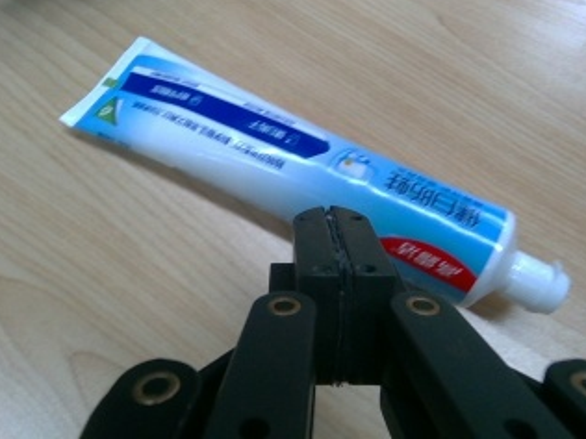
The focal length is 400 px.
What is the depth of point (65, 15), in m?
0.221
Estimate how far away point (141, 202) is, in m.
0.178
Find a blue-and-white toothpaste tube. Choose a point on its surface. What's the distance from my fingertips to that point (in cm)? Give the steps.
Where the fingertips would meet: pixel (324, 239), depth ≈ 11.2 cm
Blue-and-white toothpaste tube: pixel (169, 110), depth ≈ 16.9 cm
Ahead = object depth - fingertip depth = 16.9 - 11.2 = 5.7 cm
Right of the fingertips ≈ -6.0 cm
Down from the fingertips ≈ -5.1 cm
Straight-line distance = sqrt(ahead^2 + right^2 + down^2) = sqrt(5.7^2 + (-6.0)^2 + (-5.1)^2) = 9.7 cm
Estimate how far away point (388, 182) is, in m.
0.139
